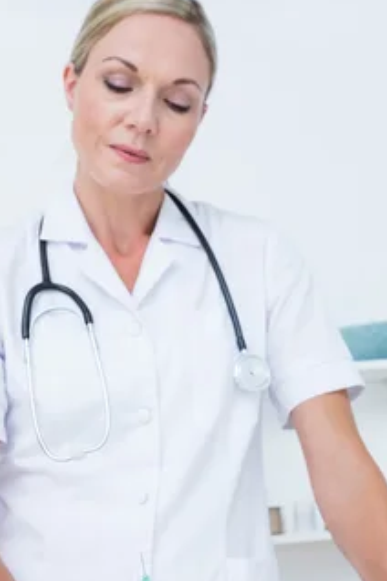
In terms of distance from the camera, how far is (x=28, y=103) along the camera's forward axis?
254cm

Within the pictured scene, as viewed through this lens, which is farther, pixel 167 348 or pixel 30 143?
pixel 30 143

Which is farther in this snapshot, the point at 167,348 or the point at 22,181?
the point at 22,181

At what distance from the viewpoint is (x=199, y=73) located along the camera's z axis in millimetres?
1457

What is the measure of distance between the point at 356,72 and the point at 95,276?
4.64ft

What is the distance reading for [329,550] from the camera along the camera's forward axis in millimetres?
2263

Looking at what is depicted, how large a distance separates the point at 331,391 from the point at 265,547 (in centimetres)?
23

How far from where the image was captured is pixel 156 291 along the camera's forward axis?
4.61 ft

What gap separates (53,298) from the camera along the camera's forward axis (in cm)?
135

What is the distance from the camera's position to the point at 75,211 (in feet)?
4.76

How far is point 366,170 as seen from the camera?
2515mm

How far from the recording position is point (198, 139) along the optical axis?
2.52 meters

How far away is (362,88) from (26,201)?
0.87 metres

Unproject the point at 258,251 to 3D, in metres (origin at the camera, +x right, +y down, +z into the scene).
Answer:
(0.09, -0.06, 1.46)

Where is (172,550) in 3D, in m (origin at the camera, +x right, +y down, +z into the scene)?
(-0.03, 0.32, 1.25)

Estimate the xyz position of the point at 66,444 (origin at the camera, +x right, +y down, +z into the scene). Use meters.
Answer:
(-0.16, 0.19, 1.30)

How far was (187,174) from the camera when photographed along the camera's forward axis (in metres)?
2.49

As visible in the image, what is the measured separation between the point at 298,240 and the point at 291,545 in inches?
28.2

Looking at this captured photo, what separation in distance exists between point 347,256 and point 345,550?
1.23m

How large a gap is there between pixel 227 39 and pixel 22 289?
4.59 feet

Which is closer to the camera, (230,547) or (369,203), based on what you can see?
(230,547)
